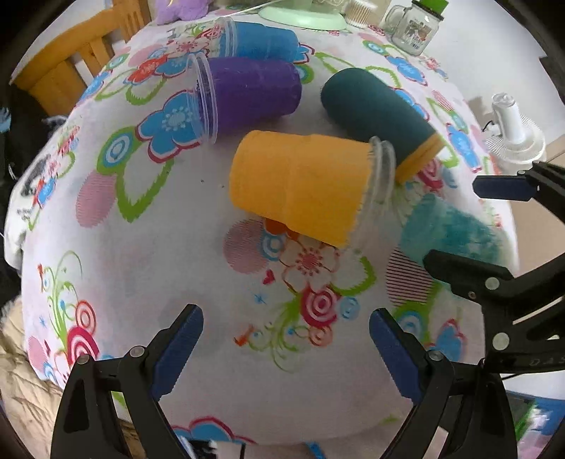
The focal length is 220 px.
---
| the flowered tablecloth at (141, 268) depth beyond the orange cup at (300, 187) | 34 millimeters |
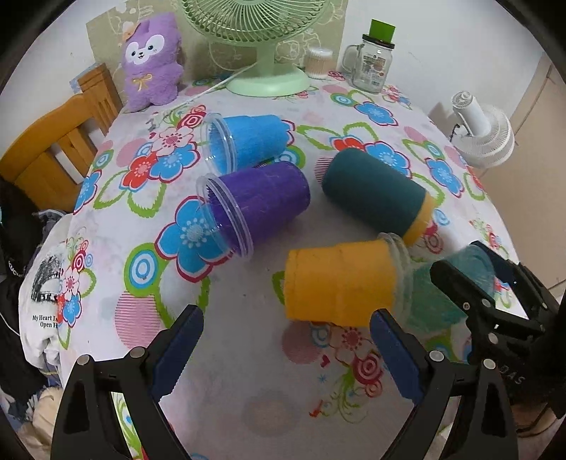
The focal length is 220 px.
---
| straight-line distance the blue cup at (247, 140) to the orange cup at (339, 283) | 156 millimeters |
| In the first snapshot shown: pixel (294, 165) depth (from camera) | 100 millimeters |
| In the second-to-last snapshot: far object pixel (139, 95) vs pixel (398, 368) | pixel (139, 95) |
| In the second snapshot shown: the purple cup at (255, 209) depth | 148 millimeters |
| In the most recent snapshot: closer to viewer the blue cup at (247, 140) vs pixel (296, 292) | pixel (296, 292) |
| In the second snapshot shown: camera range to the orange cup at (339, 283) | 129 millimeters |
